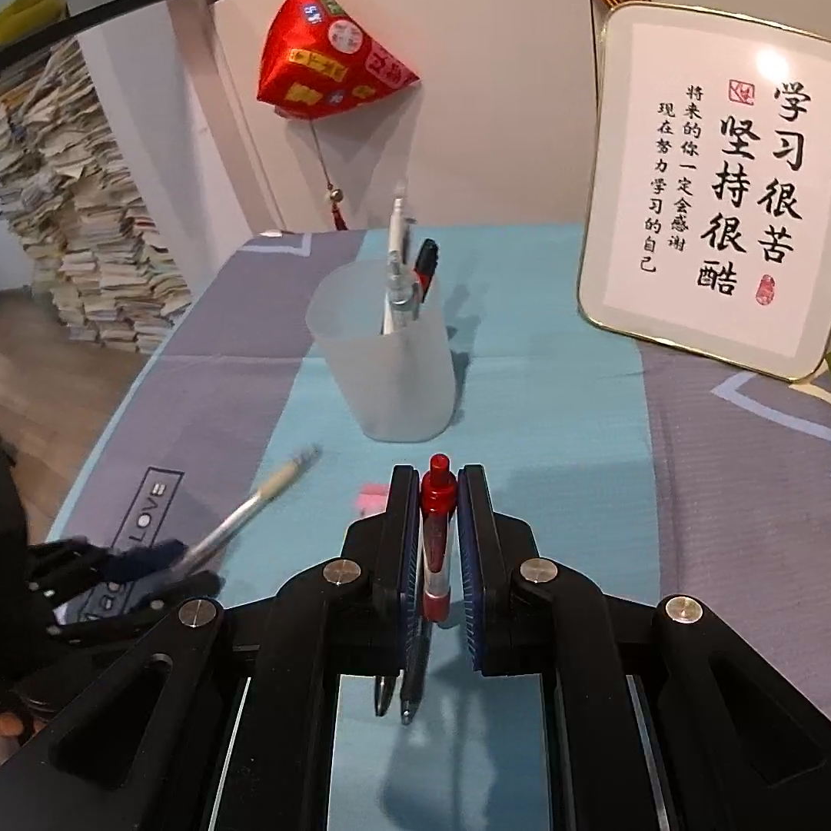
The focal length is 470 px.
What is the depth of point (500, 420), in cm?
29.5
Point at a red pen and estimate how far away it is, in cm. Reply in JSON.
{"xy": [439, 485], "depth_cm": 11.4}
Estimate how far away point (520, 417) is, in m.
0.295
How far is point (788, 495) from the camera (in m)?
0.216
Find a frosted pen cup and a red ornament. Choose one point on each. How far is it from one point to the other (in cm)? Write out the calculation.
Frosted pen cup: at (396, 381), depth ≈ 25.4 cm
Red ornament: at (324, 65), depth ≈ 44.4 cm
Gap across the image ≈ 35.2 cm
Depth gap = 44.4 − 25.4 = 19.0 cm
Total distance = √(gap across the image² + depth gap²) = √(35.2² + 19.0²) = 40.0 cm
